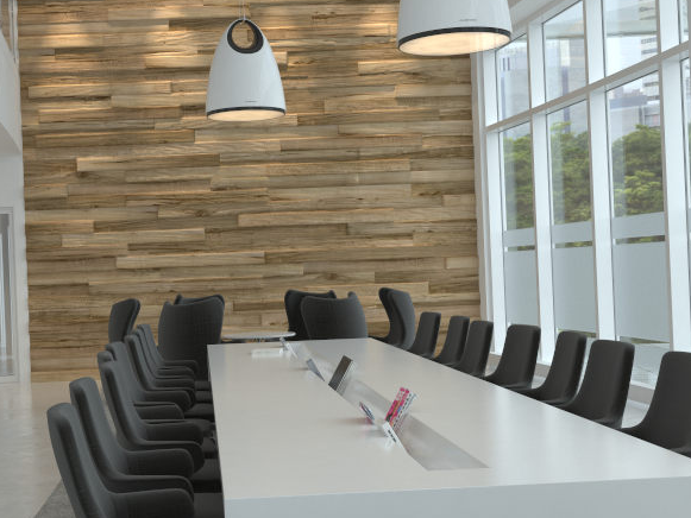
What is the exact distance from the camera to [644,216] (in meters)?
10.5

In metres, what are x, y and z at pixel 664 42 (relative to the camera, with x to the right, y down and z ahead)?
(2.82, -1.93, 9.70)

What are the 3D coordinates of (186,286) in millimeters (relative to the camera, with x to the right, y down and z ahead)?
(-2159, 378, 14159)

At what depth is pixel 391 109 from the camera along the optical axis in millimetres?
14501

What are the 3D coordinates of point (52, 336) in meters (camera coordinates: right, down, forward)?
(-3.96, 1.06, 14.01)

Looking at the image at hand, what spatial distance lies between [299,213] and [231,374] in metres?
7.79

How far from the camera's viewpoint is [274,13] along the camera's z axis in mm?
14364

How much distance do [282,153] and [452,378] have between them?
8.68 m

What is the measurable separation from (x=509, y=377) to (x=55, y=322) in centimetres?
859

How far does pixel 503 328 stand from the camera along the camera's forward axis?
14.3 m

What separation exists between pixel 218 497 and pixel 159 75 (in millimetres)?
10604

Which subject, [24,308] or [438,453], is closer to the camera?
[438,453]

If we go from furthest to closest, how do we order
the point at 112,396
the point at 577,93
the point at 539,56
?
the point at 539,56
the point at 577,93
the point at 112,396

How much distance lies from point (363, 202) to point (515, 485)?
1142cm

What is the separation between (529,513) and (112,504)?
1413 millimetres

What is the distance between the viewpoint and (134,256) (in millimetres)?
14128

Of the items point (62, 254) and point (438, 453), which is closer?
point (438, 453)

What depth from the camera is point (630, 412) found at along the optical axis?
9651mm

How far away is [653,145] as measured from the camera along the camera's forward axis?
10273 millimetres

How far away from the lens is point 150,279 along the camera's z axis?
46.4ft

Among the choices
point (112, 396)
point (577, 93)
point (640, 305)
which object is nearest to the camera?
point (112, 396)

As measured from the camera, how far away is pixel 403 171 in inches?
571
